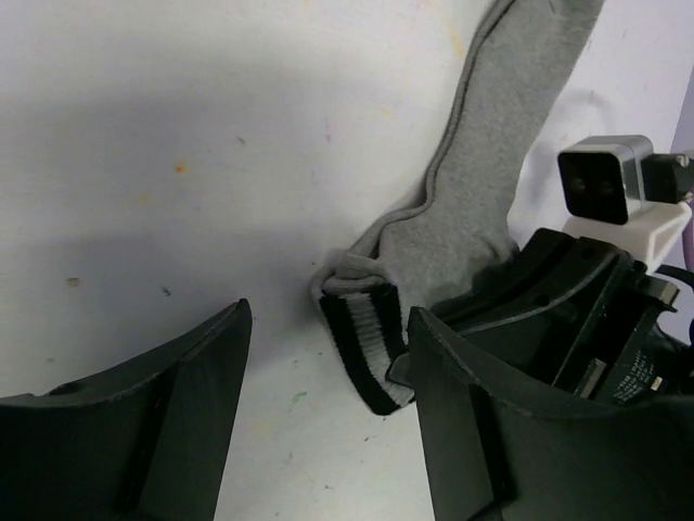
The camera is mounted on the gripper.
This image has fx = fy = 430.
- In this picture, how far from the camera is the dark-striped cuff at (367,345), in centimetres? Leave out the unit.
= 17.3
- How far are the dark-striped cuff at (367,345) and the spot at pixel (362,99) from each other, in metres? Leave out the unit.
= 0.098
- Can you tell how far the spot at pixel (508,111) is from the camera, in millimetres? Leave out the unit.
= 226
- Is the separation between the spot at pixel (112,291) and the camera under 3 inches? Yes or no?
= no
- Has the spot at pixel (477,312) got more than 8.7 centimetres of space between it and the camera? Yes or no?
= yes
